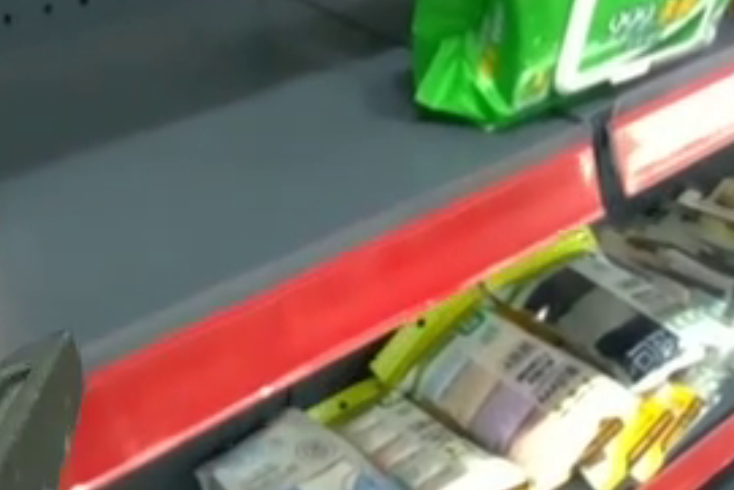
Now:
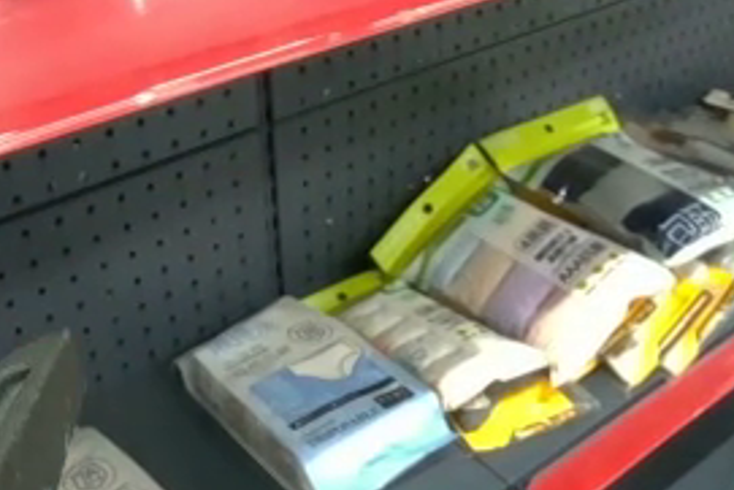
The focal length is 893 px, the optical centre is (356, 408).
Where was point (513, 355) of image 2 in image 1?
[495, 473]
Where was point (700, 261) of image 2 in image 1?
[663, 382]
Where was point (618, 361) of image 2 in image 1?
[591, 472]
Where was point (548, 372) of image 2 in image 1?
[527, 486]
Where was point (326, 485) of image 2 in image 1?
out of view
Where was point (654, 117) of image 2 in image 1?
[631, 223]
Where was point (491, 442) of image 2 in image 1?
out of view
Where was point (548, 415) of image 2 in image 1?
out of view
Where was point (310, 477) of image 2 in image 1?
out of view
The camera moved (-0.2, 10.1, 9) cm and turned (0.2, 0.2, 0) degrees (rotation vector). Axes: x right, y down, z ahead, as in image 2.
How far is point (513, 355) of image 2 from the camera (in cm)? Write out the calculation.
Same point in image 1: (495, 473)
Lens distortion: small
With the camera's turn undone = (495, 473) rotated by (-0.2, -0.2, 0) degrees = (492, 476)
Shift in y = 476 - 355 = 121 px
Pixels from centre = 476 - 408 = 68 px
Depth = (focal length * move down - pixels from centre * move ahead) / shift = (893 * 10.1 - 68 * 9) / 121 = (9019.3 - 612) / 121 = 8407.3 / 121 = 69.5 cm
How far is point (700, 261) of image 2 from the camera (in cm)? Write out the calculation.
Same point in image 1: (663, 382)
Lens distortion: small
With the camera's turn undone = (663, 382) rotated by (-0.2, -0.2, 0) degrees = (659, 385)
Shift in y = 385 - 261 = 124 px
Pixels from centre = 385 - 408 = -23 px
Depth = (focal length * move down - pixels from centre * move ahead) / shift = (893 * 10.1 - (-23) * 9) / 124 = (9019.3 - (-207)) / 124 = 9226.3 / 124 = 74.4 cm
